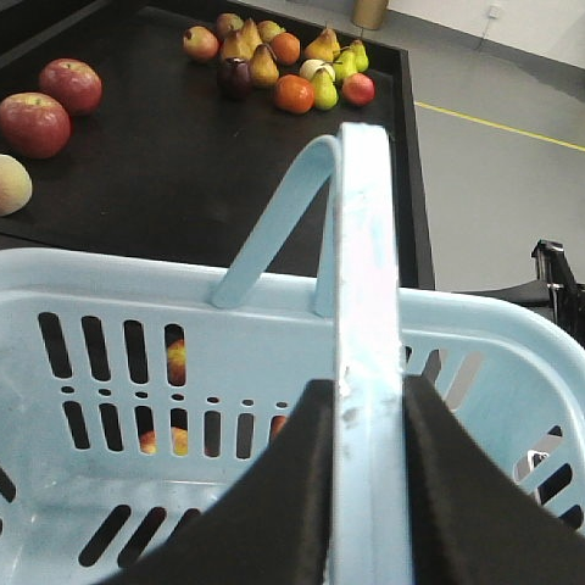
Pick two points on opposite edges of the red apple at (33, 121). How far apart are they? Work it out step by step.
Real span ≈ 9.2 cm
Endpoints: (33, 93), (33, 157)
Span in pixels = 157 - 93 = 64 px
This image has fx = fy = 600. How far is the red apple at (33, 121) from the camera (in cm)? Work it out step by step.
Depth = focal length · real span / span in pixels = 600 · 9.2 / 64 = 86.2 cm
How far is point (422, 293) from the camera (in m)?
0.26
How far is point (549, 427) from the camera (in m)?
0.25
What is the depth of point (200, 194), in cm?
93.7
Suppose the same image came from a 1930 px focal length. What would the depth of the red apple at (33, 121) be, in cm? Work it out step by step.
Depth = focal length · real span / span in pixels = 1930 · 9.2 / 64 = 277.4 cm
